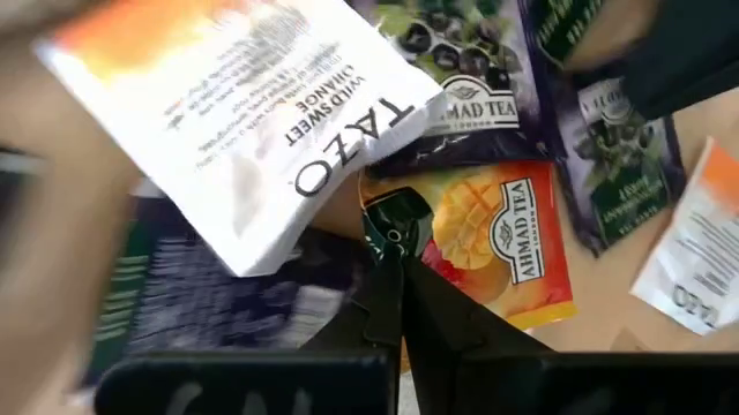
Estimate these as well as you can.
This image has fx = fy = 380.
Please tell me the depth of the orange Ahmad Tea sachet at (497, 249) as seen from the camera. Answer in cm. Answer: approx. 11.6 centimetres
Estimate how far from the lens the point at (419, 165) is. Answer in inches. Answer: approx. 4.3 inches
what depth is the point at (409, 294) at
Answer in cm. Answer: approx. 8.8 centimetres
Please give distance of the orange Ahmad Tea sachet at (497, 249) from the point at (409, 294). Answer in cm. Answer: approx. 4.2 centimetres
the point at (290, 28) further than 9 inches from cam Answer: no
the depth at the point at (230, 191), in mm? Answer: approx. 102 millimetres
